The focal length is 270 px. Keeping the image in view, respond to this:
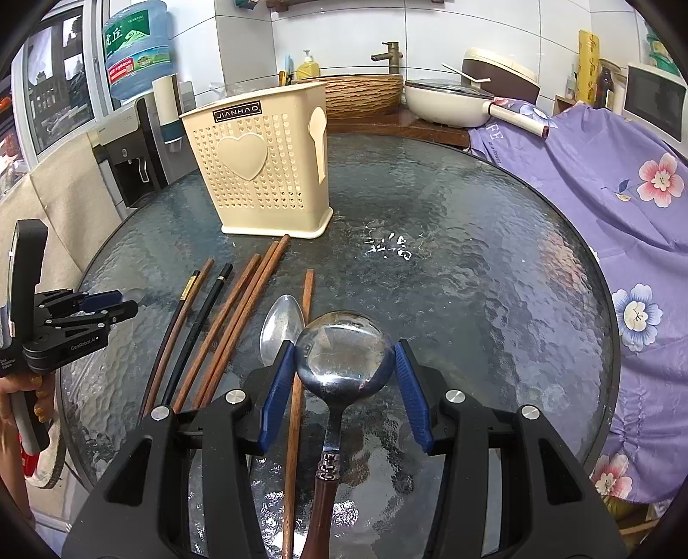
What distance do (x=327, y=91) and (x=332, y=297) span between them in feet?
2.278

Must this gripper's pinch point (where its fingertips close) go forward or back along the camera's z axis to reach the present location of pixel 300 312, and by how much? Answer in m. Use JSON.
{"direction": "forward", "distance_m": 0.060}

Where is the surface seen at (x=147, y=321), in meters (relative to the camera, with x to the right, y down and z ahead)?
(-0.197, 0.044, 0.210)

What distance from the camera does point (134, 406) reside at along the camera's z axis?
146mm

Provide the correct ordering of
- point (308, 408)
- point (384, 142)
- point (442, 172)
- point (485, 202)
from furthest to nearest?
point (384, 142)
point (442, 172)
point (485, 202)
point (308, 408)

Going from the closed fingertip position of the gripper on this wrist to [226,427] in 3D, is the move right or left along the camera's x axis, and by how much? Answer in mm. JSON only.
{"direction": "left", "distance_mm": 34}

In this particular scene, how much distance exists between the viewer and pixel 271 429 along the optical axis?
70mm

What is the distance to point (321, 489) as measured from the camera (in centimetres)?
7.5

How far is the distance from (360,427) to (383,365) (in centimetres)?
6.5

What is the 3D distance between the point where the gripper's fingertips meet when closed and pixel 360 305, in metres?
0.086

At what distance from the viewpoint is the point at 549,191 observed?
0.485m

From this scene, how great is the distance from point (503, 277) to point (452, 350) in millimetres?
103

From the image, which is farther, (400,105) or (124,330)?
(400,105)

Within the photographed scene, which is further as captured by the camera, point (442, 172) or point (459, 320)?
point (442, 172)

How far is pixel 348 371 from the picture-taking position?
0.345 ft

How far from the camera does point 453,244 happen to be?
0.262 m

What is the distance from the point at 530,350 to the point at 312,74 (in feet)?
3.945

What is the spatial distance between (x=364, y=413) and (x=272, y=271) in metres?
0.153

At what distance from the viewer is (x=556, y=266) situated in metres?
0.228

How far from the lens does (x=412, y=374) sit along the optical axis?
92 mm

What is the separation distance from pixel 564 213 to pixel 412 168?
16.31 inches

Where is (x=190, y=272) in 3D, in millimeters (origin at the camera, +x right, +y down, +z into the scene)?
(-168, -5, 256)

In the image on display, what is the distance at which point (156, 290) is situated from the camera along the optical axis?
240 mm

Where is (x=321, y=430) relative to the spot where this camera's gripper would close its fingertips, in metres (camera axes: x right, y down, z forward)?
(-0.015, 0.058, 0.014)

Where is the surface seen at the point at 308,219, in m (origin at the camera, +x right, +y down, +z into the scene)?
(-0.036, -0.059, 0.266)

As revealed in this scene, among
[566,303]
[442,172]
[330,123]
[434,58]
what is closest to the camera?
[566,303]

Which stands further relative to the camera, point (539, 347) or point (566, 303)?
point (566, 303)
